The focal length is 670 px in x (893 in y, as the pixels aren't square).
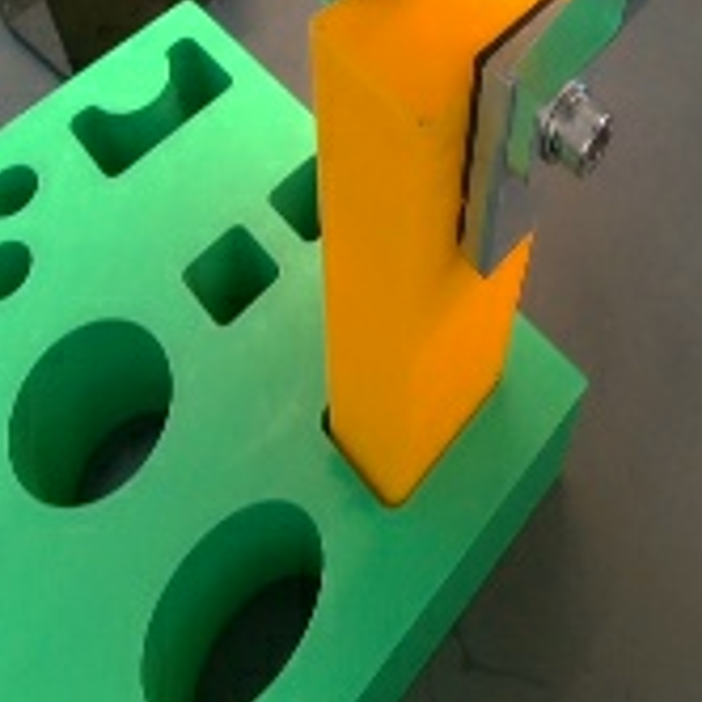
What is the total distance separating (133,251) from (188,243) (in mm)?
20

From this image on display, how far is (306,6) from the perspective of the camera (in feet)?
1.263

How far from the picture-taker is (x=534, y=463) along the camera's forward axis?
0.203m

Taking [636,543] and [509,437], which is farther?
[636,543]

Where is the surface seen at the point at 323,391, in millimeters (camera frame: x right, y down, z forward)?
(-8, 9, 212)

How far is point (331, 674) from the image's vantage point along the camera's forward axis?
177mm

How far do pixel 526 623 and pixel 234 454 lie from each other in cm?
10.9

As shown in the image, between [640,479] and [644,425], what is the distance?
18 mm

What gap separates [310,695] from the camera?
0.574 ft

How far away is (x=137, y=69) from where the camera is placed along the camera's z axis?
28.3 cm

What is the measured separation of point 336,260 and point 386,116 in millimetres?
43

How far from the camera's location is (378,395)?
0.558 ft

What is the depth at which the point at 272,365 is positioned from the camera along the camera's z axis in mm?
218

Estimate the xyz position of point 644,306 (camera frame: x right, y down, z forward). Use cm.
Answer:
(12.7, -1.4, 27.8)

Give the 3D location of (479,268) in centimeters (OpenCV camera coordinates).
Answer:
(2.6, -1.3, 13.2)

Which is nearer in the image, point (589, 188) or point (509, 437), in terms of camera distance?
point (509, 437)

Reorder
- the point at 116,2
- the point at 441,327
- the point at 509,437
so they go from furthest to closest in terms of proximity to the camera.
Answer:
1. the point at 116,2
2. the point at 509,437
3. the point at 441,327

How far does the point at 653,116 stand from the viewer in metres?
0.324

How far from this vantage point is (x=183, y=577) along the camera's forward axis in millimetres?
197

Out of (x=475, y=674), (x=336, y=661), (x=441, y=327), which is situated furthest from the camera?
(x=475, y=674)

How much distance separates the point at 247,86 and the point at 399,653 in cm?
17.9

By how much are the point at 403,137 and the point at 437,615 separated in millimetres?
122

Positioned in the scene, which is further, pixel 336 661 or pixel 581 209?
pixel 581 209
